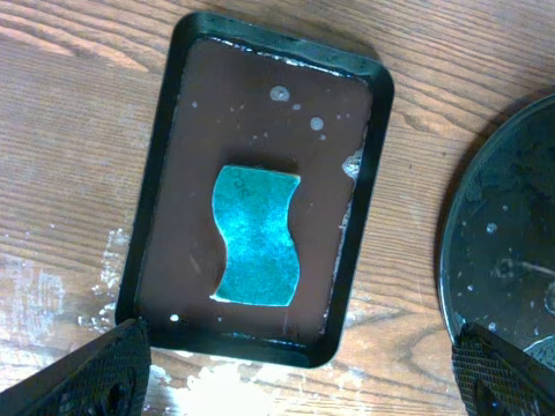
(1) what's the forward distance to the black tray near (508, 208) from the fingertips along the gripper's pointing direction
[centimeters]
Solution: roughly 27.8 centimeters
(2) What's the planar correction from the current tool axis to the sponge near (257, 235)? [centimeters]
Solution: left: 4.0 centimeters and down: 10.0 centimeters
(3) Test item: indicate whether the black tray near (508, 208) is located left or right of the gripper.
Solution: right
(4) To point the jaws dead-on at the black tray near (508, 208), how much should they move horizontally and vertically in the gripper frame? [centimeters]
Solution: right: 21.4 centimeters and down: 9.8 centimeters
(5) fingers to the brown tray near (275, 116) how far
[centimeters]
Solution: roughly 27.6 centimeters
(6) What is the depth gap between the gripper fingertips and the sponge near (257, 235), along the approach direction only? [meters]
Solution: roughly 0.226 meters
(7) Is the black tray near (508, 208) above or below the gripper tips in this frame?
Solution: above
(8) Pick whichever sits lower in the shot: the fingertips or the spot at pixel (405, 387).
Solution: the spot at pixel (405, 387)
